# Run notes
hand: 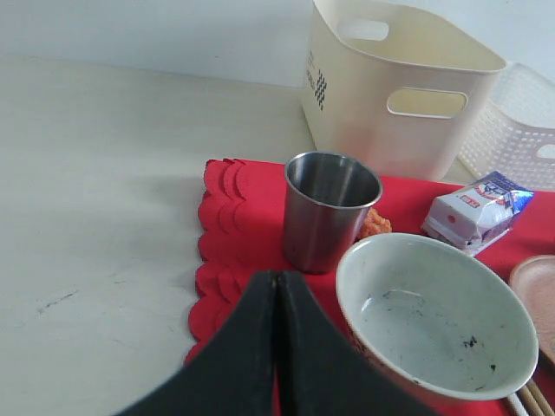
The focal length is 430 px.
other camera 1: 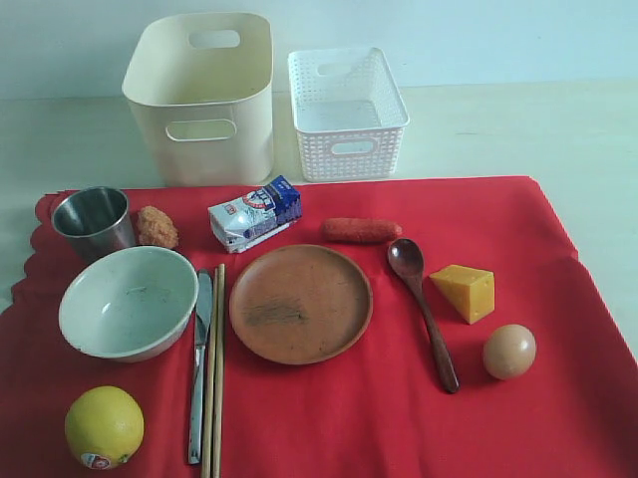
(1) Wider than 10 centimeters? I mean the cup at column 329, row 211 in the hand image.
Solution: nope
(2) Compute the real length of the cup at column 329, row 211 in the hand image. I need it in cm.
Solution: 9.5
